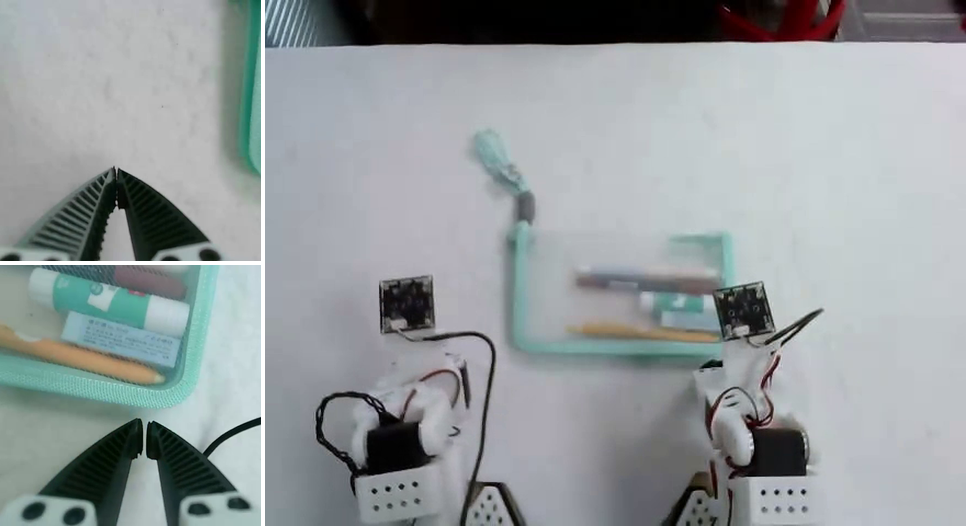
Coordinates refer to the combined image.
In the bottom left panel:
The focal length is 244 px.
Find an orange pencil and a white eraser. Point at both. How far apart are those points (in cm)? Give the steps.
Orange pencil: at (79, 360), depth ≈ 15.7 cm
White eraser: at (122, 338), depth ≈ 16.5 cm
Difference in the image plane ≈ 3.1 cm
Depth difference = 16.5 - 15.7 = 0.8 cm
Total distance = sqrt(difference in the image plane^2 + depth difference^2) = sqrt(3.1^2 + 0.8^2) = 3.2 cm
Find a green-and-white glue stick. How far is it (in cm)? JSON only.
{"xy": [111, 300], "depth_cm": 15.9}
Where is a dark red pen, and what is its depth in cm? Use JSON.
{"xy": [149, 281], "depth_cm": 17.3}
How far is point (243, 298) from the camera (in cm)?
20.6
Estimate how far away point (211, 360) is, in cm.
19.4
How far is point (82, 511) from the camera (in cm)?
7.3
